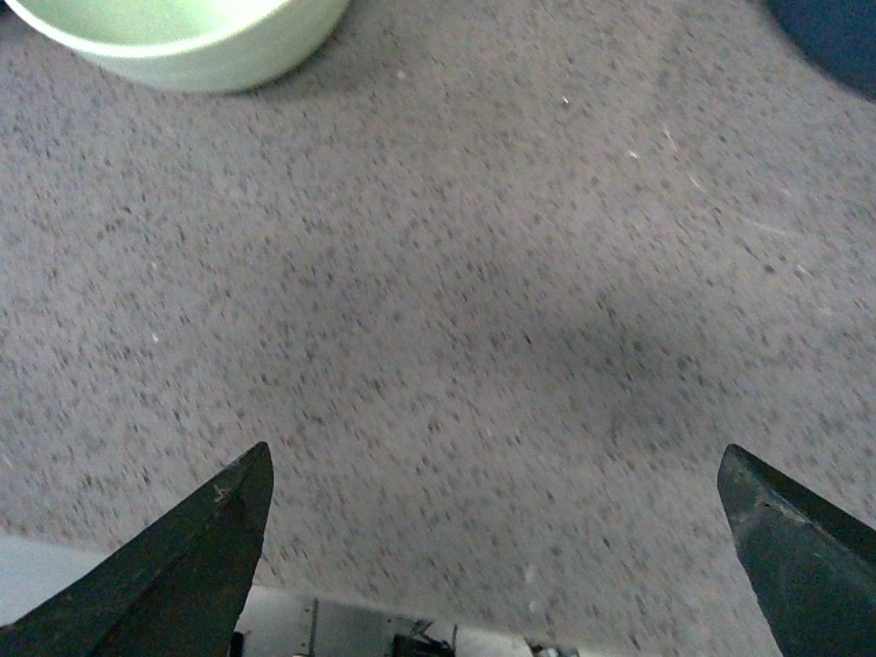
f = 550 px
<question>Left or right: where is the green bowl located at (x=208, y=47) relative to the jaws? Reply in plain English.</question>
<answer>For alignment with the green bowl, the direction of travel is left.</answer>
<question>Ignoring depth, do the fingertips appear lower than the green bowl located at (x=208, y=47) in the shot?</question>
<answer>Yes.</answer>
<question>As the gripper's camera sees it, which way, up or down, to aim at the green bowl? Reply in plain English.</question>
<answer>Going by the hand-eye camera, the hand must shift toward the green bowl up.</answer>
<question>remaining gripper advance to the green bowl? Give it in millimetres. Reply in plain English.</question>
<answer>The forward distance from the fingertips along the gripper's pointing direction to the green bowl is 115mm.</answer>
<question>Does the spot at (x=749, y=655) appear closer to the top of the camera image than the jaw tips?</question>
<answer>No.</answer>
